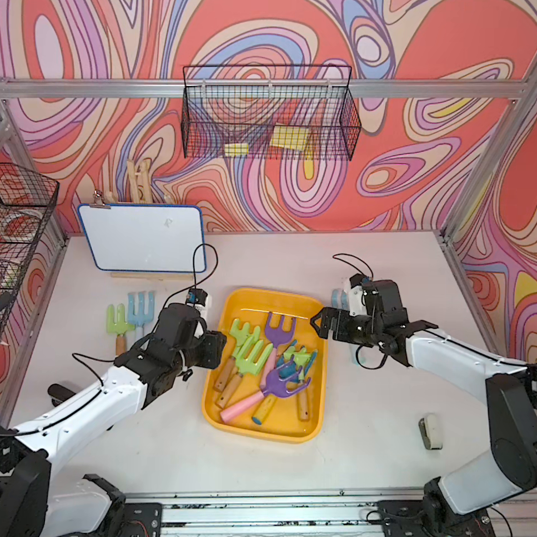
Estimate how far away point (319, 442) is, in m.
0.846
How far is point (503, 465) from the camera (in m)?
0.487
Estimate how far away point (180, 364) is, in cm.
68.4
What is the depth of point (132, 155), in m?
1.066
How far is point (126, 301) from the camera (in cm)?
106.3
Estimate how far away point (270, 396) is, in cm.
88.5
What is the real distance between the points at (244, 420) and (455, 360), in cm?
46.5
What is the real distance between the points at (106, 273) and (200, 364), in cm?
46.9
